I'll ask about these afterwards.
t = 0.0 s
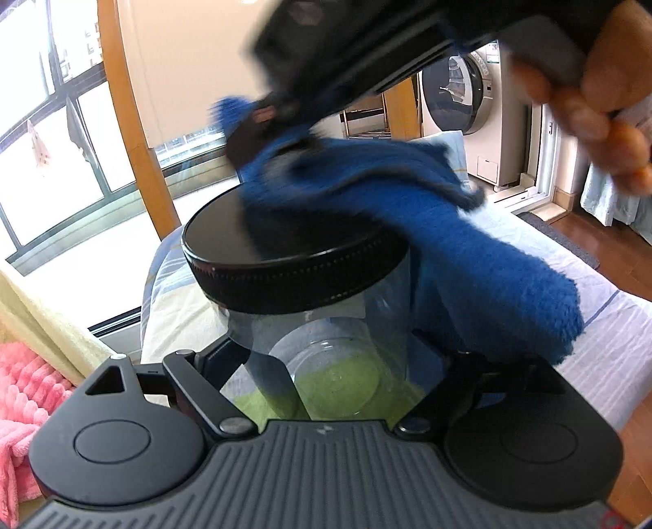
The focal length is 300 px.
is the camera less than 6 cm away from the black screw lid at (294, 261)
no

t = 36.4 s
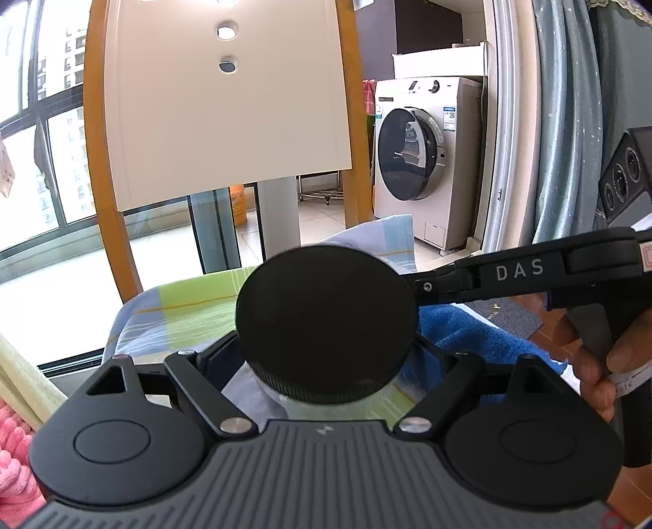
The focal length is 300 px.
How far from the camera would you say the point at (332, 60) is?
about 36.1 cm

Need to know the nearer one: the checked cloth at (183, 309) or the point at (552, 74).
the checked cloth at (183, 309)

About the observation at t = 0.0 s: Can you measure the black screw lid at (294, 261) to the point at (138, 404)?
about 5.7 cm

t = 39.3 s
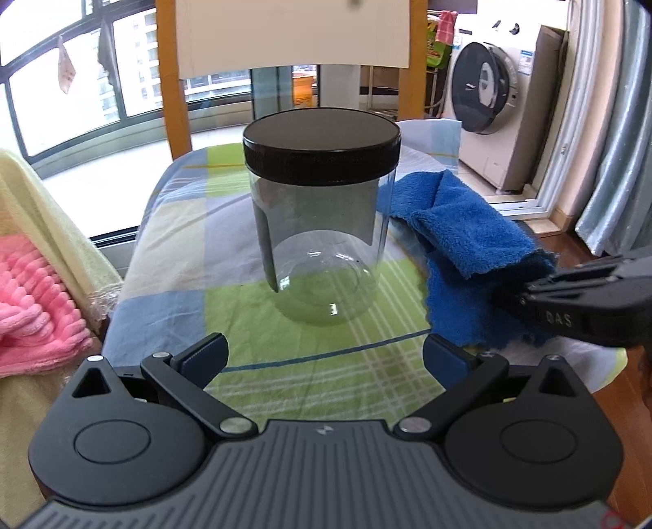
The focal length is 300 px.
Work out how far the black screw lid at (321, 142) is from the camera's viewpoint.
about 13.3 cm

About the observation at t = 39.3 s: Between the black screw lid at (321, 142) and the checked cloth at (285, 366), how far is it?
about 13.1 cm

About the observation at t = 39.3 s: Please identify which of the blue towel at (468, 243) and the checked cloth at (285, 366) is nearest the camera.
the checked cloth

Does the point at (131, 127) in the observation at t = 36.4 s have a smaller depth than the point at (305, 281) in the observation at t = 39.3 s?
no

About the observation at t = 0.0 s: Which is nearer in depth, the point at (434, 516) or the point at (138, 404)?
the point at (434, 516)

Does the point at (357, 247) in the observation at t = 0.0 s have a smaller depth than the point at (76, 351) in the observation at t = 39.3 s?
yes

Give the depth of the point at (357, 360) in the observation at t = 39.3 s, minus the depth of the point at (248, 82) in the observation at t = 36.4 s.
-13.9 cm

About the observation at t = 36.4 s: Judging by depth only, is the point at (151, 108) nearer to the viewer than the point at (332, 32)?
yes

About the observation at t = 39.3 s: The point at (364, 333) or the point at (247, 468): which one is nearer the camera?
the point at (247, 468)

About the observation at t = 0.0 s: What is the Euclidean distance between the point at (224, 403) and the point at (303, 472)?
about 3.3 cm

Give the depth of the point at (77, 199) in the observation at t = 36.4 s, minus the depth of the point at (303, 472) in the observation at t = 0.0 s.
159.6 cm

